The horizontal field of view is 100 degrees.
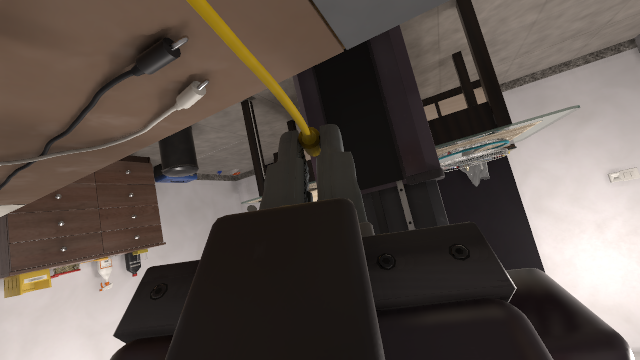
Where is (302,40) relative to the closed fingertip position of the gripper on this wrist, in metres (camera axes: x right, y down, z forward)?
(-0.009, -0.081, 0.035)

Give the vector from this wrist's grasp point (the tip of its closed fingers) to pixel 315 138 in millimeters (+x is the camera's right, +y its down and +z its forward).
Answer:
(2, -3, -17)

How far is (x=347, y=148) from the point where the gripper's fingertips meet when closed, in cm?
38.0

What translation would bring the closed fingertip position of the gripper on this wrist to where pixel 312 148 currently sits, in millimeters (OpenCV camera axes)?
(0, 2, -14)

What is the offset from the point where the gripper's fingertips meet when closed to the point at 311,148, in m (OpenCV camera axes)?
(-0.001, 0.002, -0.014)

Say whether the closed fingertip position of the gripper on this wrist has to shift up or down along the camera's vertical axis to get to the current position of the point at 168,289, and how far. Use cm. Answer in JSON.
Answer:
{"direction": "down", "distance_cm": 4.8}

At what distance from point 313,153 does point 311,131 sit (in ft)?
0.086

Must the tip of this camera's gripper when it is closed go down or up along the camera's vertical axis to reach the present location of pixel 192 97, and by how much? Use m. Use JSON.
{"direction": "up", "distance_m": 0.047}

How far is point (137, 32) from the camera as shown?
0.502 feet

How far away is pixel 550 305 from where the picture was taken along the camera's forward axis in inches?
11.11

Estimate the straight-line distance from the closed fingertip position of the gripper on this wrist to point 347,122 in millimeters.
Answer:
391

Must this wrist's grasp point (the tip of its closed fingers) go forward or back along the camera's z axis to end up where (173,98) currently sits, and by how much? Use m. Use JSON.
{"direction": "forward", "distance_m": 0.071}

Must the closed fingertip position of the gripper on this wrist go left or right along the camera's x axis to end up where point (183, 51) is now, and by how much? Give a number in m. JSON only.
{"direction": "left", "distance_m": 0.085}

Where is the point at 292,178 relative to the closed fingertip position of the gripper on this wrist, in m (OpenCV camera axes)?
(-0.008, 0.018, -0.041)

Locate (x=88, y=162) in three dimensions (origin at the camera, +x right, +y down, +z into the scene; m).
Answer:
(-0.278, -0.021, 0.323)

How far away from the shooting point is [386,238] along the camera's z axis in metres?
0.073

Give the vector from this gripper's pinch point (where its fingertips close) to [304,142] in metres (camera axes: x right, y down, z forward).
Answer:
(-0.004, -0.001, -0.016)

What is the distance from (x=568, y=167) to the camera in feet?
8.539
